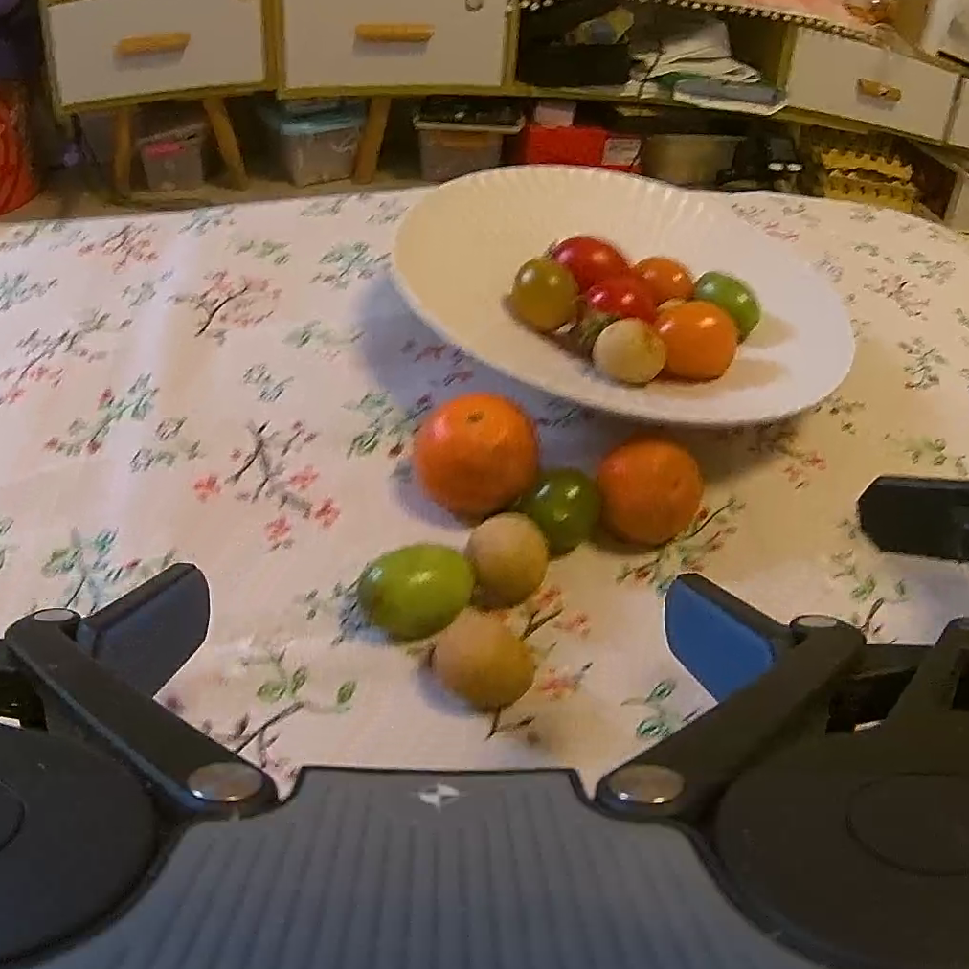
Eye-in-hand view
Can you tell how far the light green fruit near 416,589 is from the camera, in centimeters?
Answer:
20.2 cm
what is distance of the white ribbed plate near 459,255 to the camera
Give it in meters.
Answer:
0.325 m
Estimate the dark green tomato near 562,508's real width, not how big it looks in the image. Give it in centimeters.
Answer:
2.4 cm
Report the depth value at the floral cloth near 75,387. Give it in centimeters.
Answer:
28.7 cm
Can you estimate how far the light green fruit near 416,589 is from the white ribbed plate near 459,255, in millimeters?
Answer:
175 mm
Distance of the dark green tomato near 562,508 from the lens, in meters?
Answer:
0.228 m
